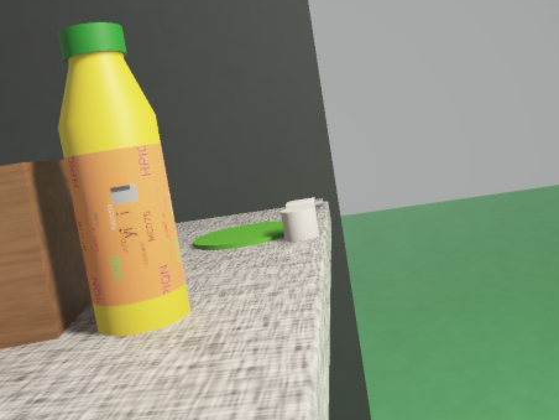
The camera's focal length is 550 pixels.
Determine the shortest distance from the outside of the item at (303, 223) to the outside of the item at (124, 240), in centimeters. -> 14.1
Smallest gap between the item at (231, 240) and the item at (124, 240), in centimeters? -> 13.6
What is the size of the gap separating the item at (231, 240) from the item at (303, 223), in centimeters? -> 0.8
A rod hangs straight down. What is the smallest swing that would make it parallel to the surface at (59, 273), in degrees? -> 0
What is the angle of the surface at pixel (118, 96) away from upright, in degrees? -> 20
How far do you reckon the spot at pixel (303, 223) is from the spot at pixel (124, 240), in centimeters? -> 18.8
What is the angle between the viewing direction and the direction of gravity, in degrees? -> 83
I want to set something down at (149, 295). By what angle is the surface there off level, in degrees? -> 89
